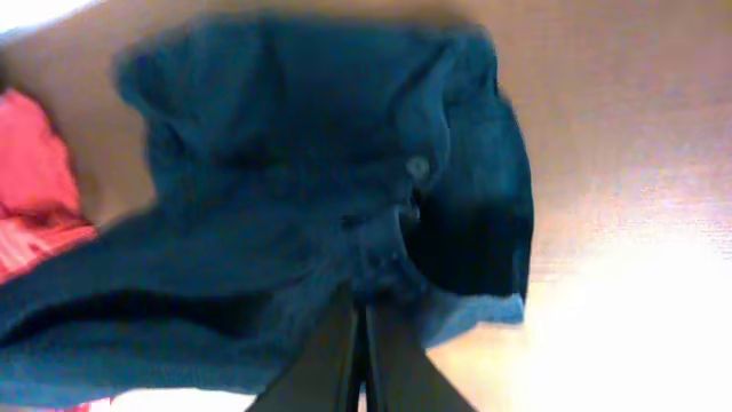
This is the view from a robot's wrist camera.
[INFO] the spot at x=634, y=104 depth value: 12in.
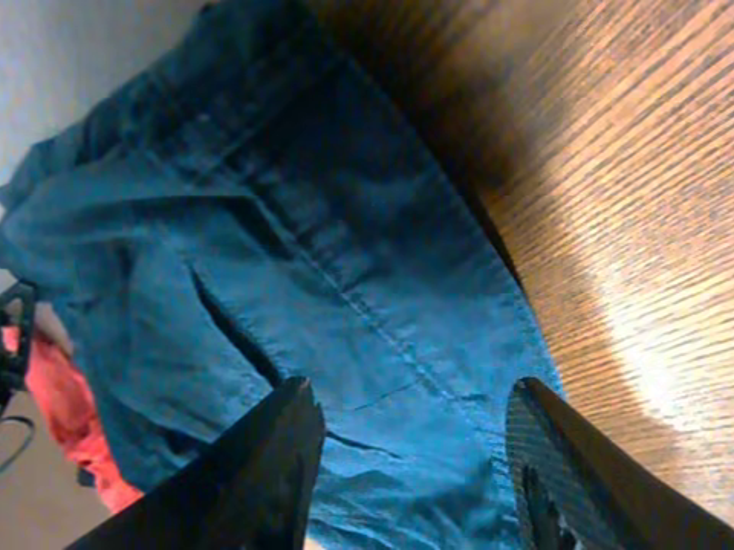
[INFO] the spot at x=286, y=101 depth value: 6in.
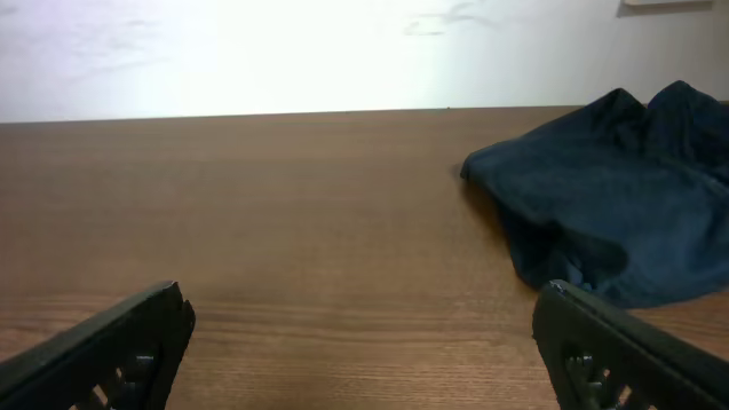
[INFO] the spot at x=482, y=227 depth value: 14in.
